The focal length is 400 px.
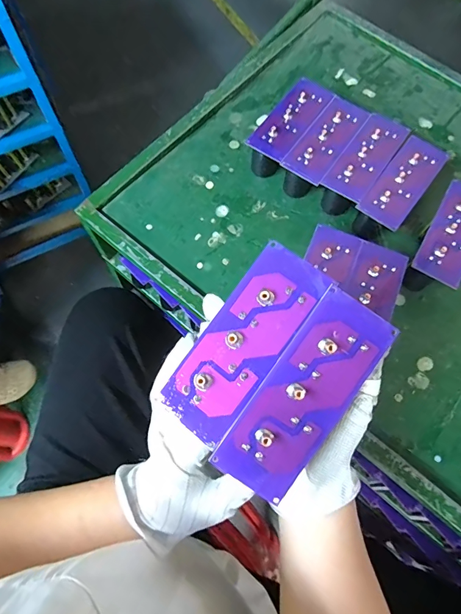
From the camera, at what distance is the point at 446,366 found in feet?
1.50

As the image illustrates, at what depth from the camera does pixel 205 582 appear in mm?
332

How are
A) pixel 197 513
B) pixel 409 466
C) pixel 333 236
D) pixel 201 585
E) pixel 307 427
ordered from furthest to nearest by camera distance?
pixel 333 236 > pixel 409 466 > pixel 201 585 > pixel 197 513 > pixel 307 427

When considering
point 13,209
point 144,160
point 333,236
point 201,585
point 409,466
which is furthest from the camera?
point 13,209

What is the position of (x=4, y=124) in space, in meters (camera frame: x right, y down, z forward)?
(-0.477, -0.386, 0.845)

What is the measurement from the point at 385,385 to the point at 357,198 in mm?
222

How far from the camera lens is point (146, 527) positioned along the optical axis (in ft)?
1.00

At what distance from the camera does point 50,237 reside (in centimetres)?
114.6

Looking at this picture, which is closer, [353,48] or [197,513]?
[197,513]

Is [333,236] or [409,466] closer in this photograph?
[409,466]

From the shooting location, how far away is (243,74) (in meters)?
0.60

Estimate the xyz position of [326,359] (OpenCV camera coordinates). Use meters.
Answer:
(0.062, 0.034, 0.257)

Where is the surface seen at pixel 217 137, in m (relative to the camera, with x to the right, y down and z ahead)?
(-0.018, -0.243, 0.573)

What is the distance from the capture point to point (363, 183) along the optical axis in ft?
1.59

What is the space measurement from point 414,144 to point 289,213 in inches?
7.00

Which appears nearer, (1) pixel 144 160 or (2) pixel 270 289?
(2) pixel 270 289

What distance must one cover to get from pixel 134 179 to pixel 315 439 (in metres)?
0.42

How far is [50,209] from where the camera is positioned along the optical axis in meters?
1.08

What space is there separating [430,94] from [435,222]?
0.28 meters

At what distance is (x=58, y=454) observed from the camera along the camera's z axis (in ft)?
1.63

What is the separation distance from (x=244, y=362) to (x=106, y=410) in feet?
1.06

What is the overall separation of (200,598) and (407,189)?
1.539 feet

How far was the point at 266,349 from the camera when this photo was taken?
0.27 meters
